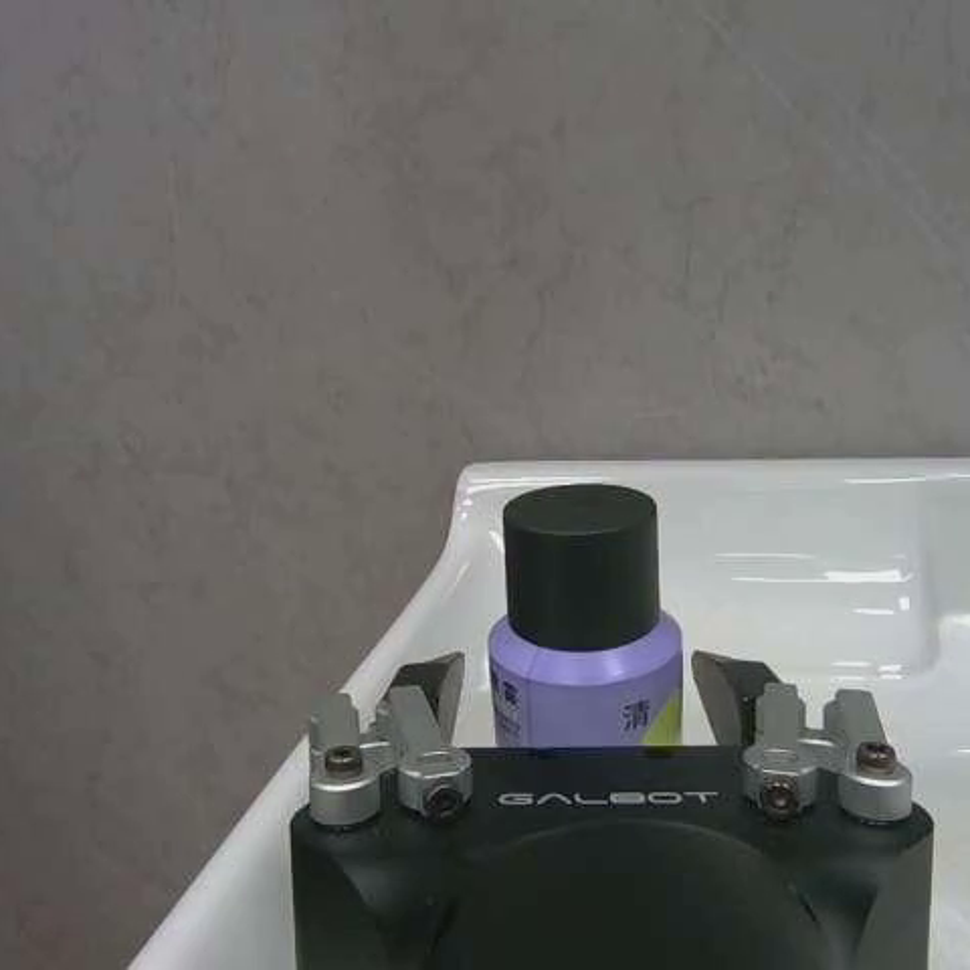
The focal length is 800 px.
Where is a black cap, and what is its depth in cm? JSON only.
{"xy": [580, 540], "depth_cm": 15.9}
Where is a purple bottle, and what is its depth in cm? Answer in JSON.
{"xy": [585, 647], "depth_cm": 16.6}
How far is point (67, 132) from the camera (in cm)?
39.4
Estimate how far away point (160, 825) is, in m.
0.541
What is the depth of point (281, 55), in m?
0.363
